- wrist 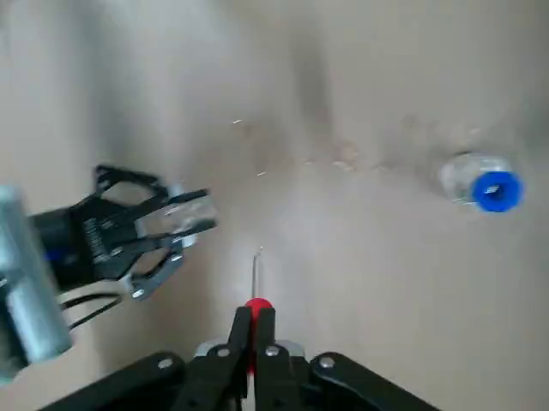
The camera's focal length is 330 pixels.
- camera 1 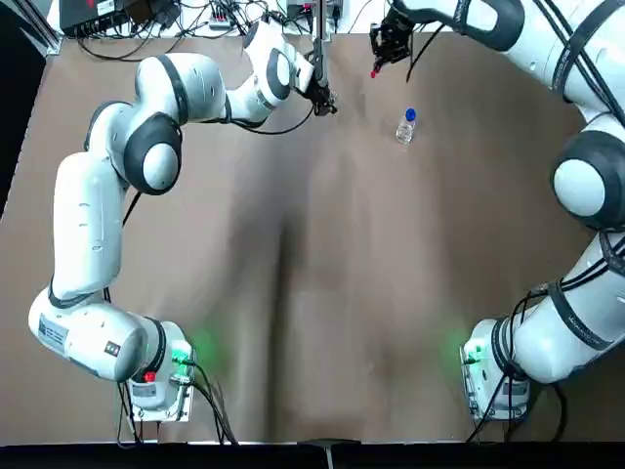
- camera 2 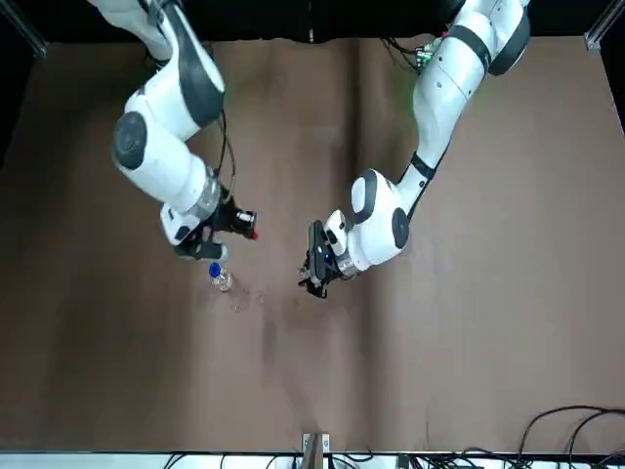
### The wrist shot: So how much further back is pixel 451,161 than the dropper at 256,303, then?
8.7 in

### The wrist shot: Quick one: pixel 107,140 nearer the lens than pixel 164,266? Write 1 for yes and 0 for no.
0

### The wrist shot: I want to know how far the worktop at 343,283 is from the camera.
17.6 in

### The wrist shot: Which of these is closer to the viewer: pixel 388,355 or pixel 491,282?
Pixel 491,282

